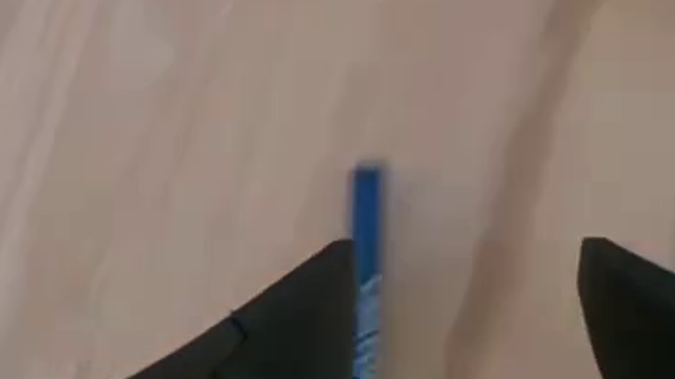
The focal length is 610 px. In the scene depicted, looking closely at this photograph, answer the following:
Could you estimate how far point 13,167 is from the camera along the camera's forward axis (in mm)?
172

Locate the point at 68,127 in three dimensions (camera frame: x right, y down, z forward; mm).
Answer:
(-71, -17, 171)

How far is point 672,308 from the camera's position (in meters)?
0.072

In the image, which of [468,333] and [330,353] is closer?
[330,353]

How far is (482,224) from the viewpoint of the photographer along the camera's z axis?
15.3 cm

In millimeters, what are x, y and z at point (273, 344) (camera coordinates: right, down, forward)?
(-7, 17, 70)

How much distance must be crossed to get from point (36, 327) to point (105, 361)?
20 mm

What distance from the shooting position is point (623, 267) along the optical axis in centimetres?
8.6

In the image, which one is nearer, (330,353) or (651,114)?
(330,353)

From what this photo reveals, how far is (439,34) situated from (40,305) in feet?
0.411

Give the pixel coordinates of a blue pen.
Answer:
(366, 312)

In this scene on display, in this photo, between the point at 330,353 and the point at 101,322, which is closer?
the point at 330,353

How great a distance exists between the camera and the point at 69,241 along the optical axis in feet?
0.548

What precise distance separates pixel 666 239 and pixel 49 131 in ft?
0.542

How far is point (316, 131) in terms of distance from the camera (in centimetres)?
16.1

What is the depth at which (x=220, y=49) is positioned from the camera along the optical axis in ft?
0.550

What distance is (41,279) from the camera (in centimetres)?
16.7

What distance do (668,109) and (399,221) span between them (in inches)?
3.04
